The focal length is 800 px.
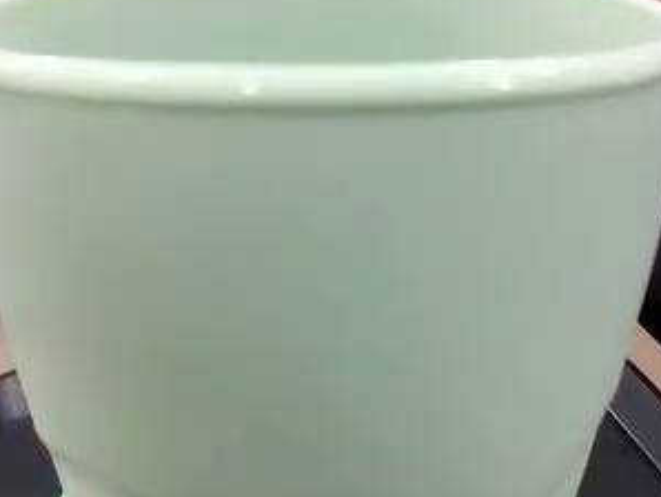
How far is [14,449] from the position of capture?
269 mm

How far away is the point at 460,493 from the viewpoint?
0.071 m

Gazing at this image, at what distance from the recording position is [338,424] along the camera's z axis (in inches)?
2.49

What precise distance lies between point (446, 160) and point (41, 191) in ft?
0.101

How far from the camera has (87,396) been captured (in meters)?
0.069

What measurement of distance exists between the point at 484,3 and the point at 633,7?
0.027 metres

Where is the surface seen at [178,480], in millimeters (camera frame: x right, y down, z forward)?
(-14, 21, 69)

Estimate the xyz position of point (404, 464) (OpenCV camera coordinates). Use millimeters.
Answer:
(6, 18, 67)

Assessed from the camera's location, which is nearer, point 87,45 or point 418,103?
point 418,103

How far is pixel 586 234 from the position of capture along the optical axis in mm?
62

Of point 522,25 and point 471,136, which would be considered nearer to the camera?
point 471,136

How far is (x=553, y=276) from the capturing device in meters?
0.062

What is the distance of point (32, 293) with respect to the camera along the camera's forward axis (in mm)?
67

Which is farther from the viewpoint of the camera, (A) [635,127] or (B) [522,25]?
(B) [522,25]

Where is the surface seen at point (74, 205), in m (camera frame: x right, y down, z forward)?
(-0.019, -0.003, 0.058)

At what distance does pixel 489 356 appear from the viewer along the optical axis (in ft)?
0.207

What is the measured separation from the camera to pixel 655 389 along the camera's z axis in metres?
0.279

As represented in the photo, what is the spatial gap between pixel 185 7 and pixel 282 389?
0.069m

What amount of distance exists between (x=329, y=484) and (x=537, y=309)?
0.076 ft

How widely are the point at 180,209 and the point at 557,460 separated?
4.7 cm

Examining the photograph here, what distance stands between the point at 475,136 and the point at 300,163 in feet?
0.039
